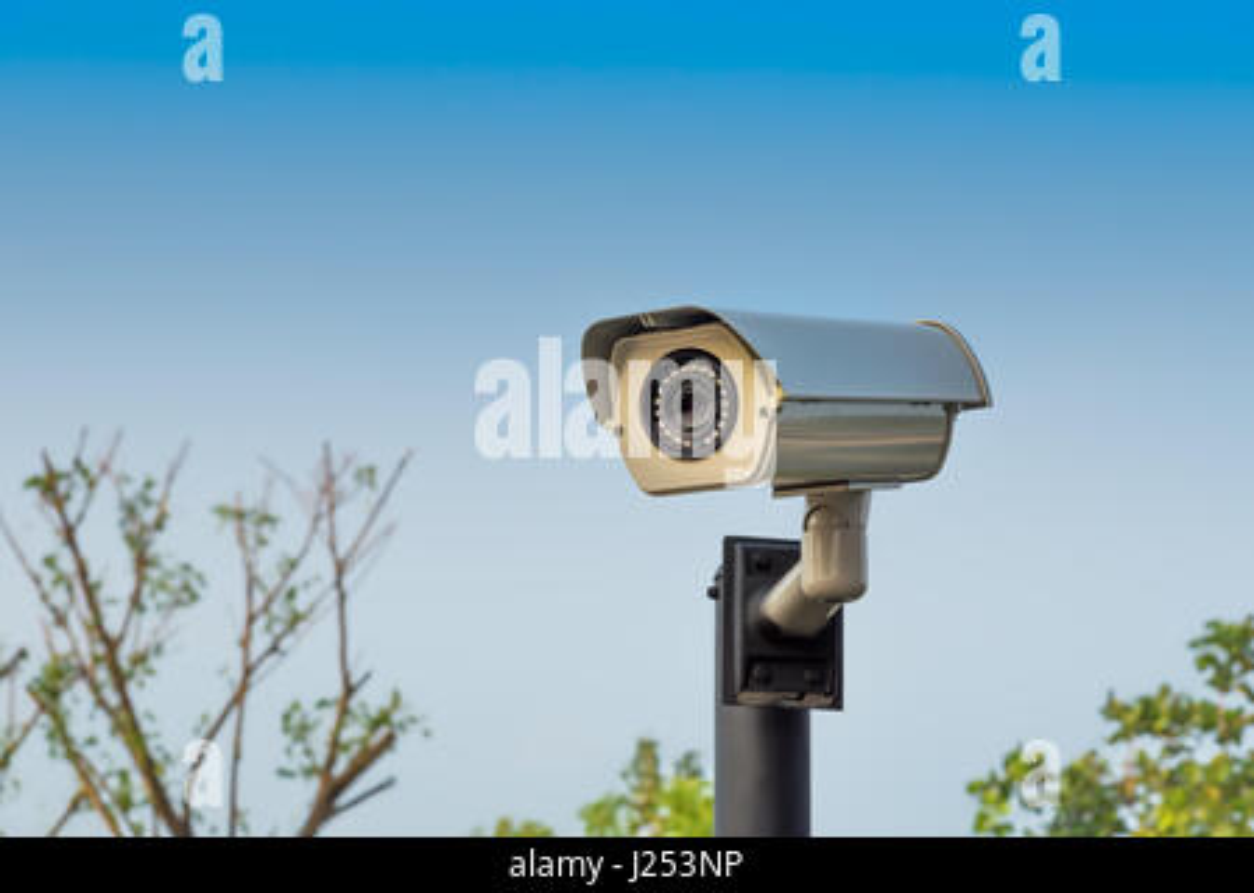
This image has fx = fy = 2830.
Before I do anything, I need to know how wide the curved camera arm at (822, 565) is. Use metres. Return JSON. -> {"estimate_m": 0.05}
Before I do anything, I need to know how wide the black metal pole at (761, 766) is. Use metres. Return JSON. -> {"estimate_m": 0.07}
Before I do anything, I need to know how wide the camera lens glass at (688, 406) is. Use metres. Return JSON. -> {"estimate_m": 0.07}
Before I do anything, I need to know how wide the camera housing at (777, 397) is. Use metres. Return JSON. -> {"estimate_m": 0.13}
Before I do anything, I need to know how wide the camera mounting bracket at (761, 643) is. Use metres. Return JSON. -> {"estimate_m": 0.10}
I'd like the real length of the camera mounting bracket at (761, 643), please. Use metres. Return JSON. -> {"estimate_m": 0.14}
